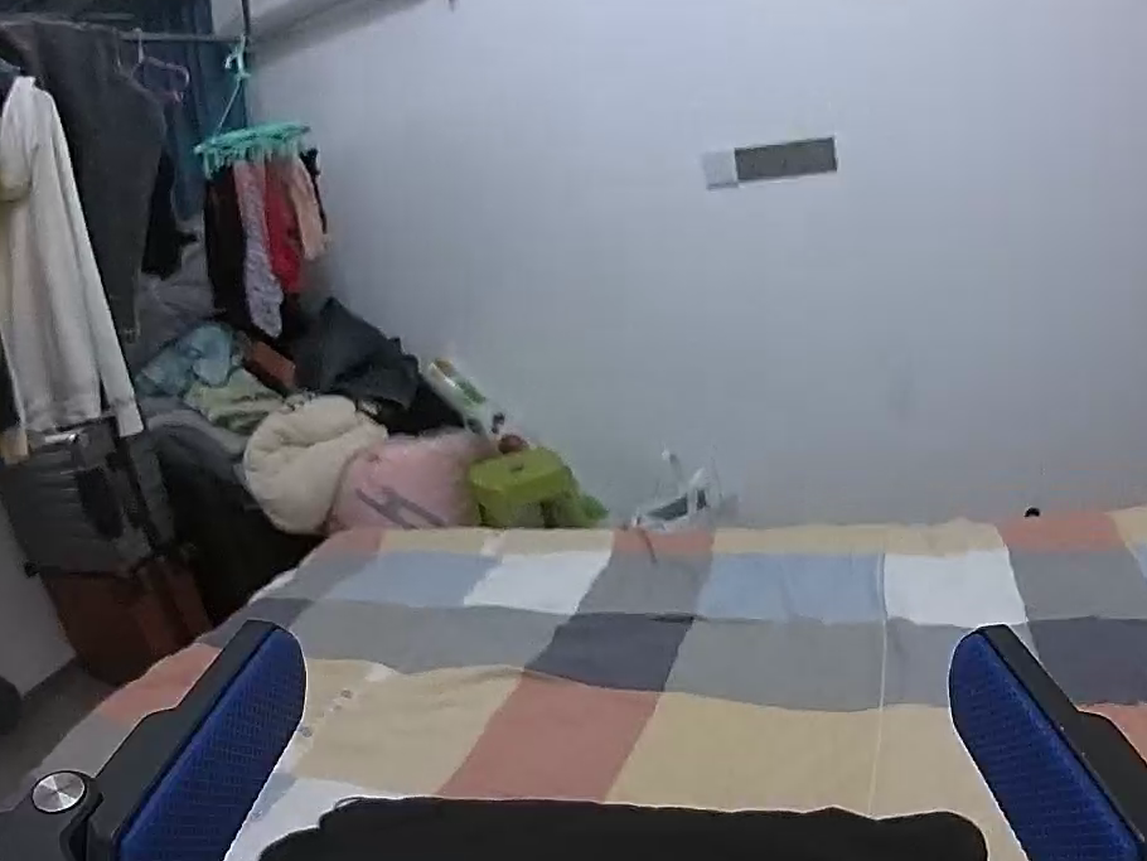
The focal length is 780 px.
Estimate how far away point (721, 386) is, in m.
2.001
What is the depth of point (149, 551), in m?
1.708
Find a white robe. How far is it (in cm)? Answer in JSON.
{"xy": [52, 267], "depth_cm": 117.2}
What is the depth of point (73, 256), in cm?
119.3
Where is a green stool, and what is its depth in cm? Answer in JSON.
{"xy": [530, 489], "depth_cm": 191.7}
